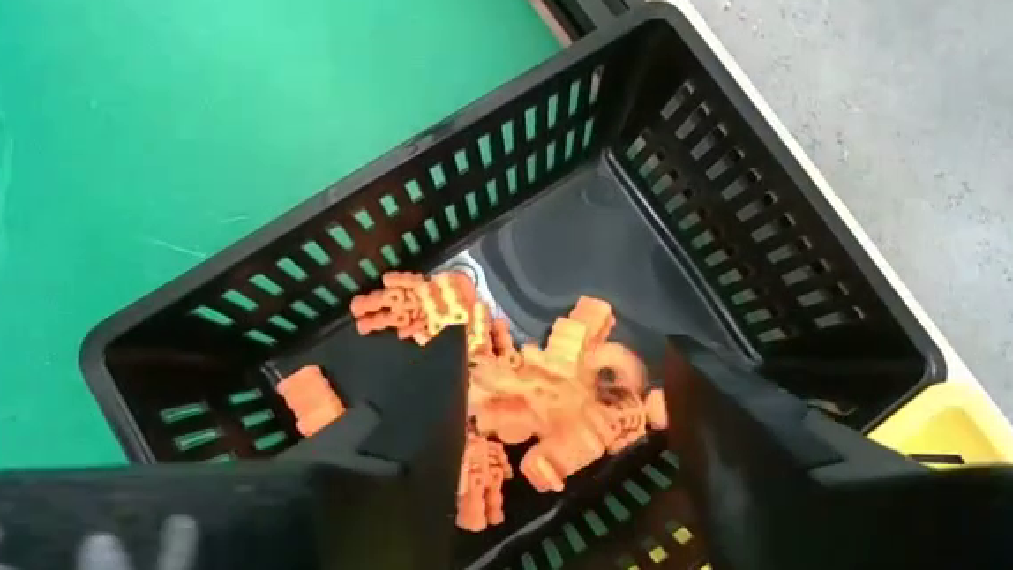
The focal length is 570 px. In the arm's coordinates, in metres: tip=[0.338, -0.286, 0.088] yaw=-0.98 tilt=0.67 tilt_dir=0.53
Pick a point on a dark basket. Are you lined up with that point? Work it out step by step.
Dark basket: pixel (613, 186)
Spot straight below the gripper: (539, 388)
Offset right in the picture ≈ 0.027 m
Offset up in the picture ≈ 0.066 m
Picture right, in the arm's axes = (cos(yaw), sin(yaw)) = (cos(-0.98), sin(-0.98)) = (0.557, -0.830)
Picture up, in the arm's axes = (-sin(yaw), cos(yaw)) = (0.830, 0.557)
Move = offset right × picture right + offset up × picture up = 0.027 × (0.557, -0.830) + 0.066 × (0.830, 0.557) = (0.070, 0.014) m
Goal = tip + move = (0.338, -0.286) + (0.070, 0.014) = (0.408, -0.272) m
Distance to move = √(0.070² + 0.014²) = 0.071 m
Lined up (within 0.02 m)? 0.071 ≥ 0.02, so no
